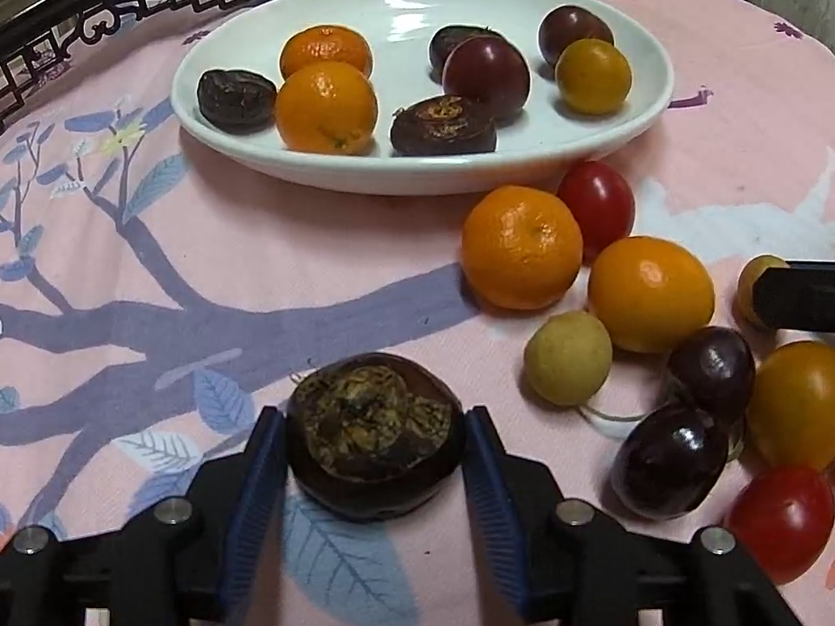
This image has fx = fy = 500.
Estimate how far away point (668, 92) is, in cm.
16.7
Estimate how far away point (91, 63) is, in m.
0.377
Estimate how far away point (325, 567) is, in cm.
10.7
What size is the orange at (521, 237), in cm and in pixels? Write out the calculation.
Real size ≈ 3.7 cm
Endpoints: (518, 310), (524, 187)
Size in the image = √((524 − 518)² + (310 − 187)²) = 123 px
